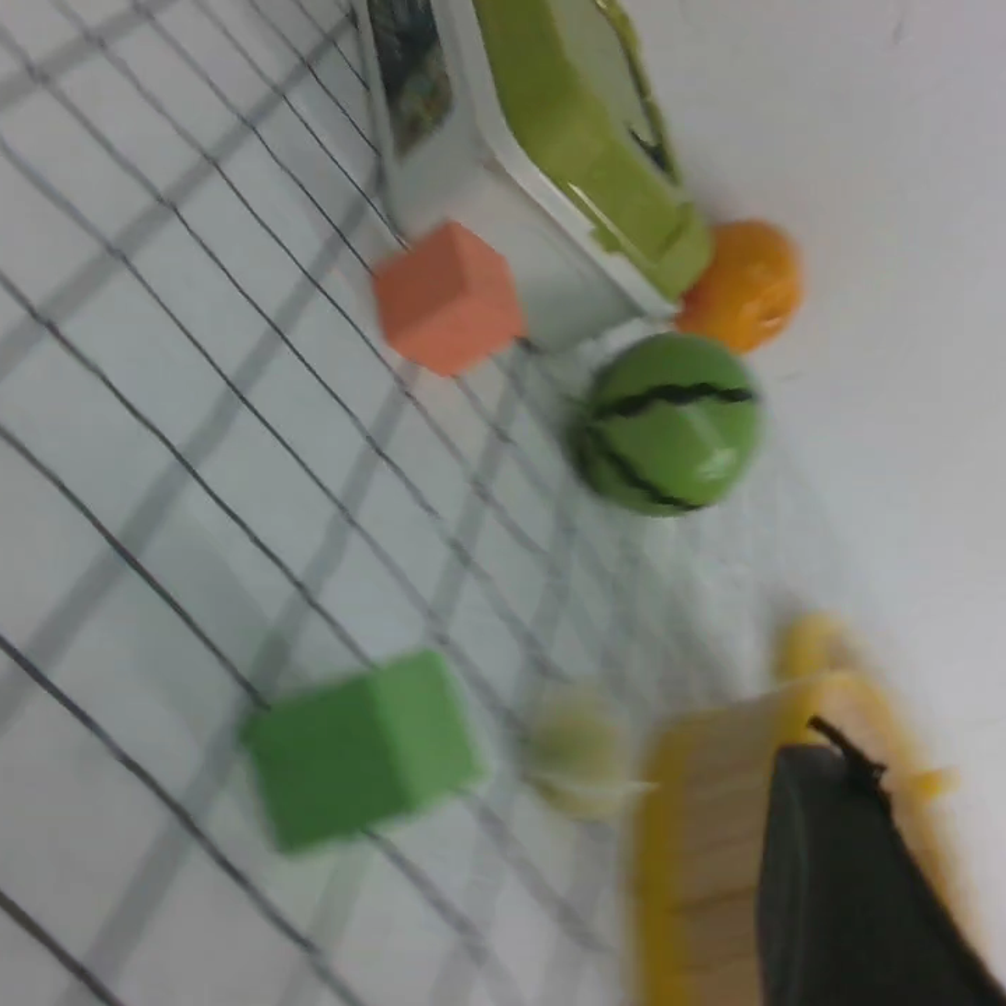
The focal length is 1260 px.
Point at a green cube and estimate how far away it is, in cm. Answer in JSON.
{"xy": [363, 752], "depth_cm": 26.9}
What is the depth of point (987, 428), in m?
0.837
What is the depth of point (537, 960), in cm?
33.4
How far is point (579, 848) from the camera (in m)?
0.374
